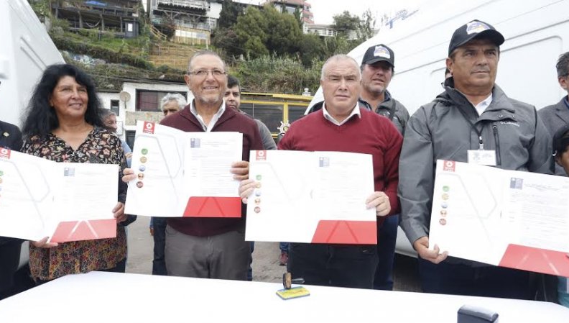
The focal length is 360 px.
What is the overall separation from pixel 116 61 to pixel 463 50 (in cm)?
4325

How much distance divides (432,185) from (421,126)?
326mm

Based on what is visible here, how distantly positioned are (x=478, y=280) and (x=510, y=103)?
3.08 ft

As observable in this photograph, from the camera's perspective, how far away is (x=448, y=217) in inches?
65.5

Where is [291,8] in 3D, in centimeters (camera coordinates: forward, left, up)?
(7011, -135, 3019)

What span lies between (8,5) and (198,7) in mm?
64309

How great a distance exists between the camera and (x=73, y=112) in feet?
7.20

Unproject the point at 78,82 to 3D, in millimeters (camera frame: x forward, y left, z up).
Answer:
(2301, 1334, 512)

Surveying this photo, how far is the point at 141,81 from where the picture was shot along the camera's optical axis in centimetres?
2340

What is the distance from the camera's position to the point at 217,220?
2.28 metres

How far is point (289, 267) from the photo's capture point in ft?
7.64

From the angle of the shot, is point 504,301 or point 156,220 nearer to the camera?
point 504,301

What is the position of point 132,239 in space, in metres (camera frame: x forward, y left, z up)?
(6.25, 2.67, -1.37)

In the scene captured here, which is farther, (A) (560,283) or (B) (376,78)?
(B) (376,78)

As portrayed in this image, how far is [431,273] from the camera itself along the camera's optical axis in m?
1.97

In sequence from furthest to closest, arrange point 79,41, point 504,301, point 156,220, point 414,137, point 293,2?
point 293,2, point 79,41, point 156,220, point 414,137, point 504,301

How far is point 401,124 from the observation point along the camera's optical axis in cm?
308

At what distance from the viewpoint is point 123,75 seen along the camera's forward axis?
3323cm

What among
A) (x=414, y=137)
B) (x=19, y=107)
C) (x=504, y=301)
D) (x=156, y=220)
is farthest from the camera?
(x=156, y=220)

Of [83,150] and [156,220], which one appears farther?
[156,220]

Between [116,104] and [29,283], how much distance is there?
22492 mm

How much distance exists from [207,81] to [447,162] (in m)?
1.54

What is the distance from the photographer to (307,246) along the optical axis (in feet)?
7.14
